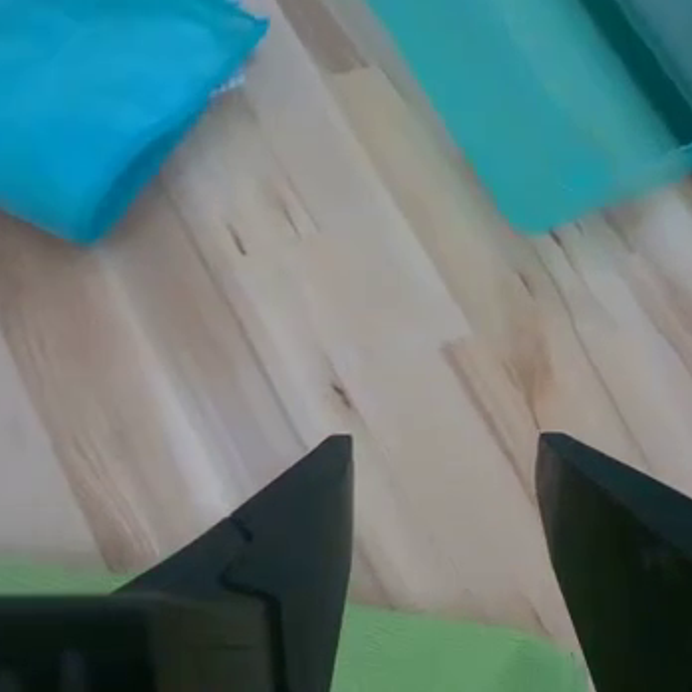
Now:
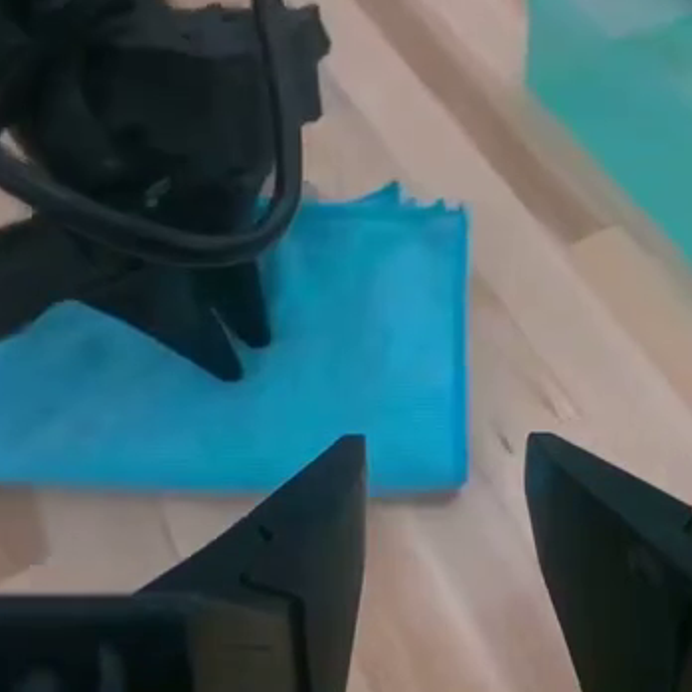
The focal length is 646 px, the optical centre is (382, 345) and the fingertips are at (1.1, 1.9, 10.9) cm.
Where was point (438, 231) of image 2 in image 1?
[226, 28]
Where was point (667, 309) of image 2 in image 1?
[411, 151]
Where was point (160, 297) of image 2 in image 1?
out of view
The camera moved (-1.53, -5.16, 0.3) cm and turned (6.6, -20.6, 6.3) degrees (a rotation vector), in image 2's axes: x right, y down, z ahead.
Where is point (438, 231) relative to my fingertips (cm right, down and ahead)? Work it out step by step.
Match in image 1: (226, 28)
Lens distortion: small
With the camera's turn undone = (226, 28) rotated by (-6.6, 20.6, -6.3) degrees = (436, 129)
Disparity in y = 129 − 231 = -102 px
Pixels from centre = 129 − 345 = -216 px
Depth = (focal length × move down − pixels from centre × move ahead) / disparity = (646 × (-5.16) − (-216) × 0.3) / (-102) = (-3333.36 − (-64.8)) / (-102) = -3268.56 / (-102) = 32.0 cm
Right of the camera = (x − centre x) × depth / focal length = (438 − 382) × 32.0 / 646 = 2.8 cm
Down from the camera = (y − centre y) × depth / focal length = (231 − 345) × 32.0 / 646 = -5.6 cm
Offset = (right, down, depth) − fingertips = (2.8, -5.6, 32.0) − (1.1, 1.9, 10.9) = (1.7, -7.5, 21.1) cm
Between the fingers? no
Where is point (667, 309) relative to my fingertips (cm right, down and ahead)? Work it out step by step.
Match in image 1: (411, 151)
Lens distortion: small
With the camera's turn undone = (411, 151) rotated by (-6.6, 20.6, -6.3) degrees = (634, 203)
Disparity in y = 203 − 309 = -106 px
Pixels from centre = 203 − 345 = -142 px
Depth = (focal length × move down − pixels from centre × move ahead) / disparity = (646 × (-5.16) − (-142) × 0.3) / (-106) = (-3333.36 − (-42.6)) / (-106) = -3290.76 / (-106) = 31.0 cm
Right of the camera = (x − centre x) × depth / focal length = (667 − 382) × 31.0 / 646 = 13.7 cm
Down from the camera = (y − centre y) × depth / focal length = (309 − 345) × 31.0 / 646 = -1.7 cm
Offset = (right, down, depth) − fingertips = (13.7, -1.7, 31.0) − (1.1, 1.9, 10.9) = (12.6, -3.6, 20.1) cm
Between the fingers? no
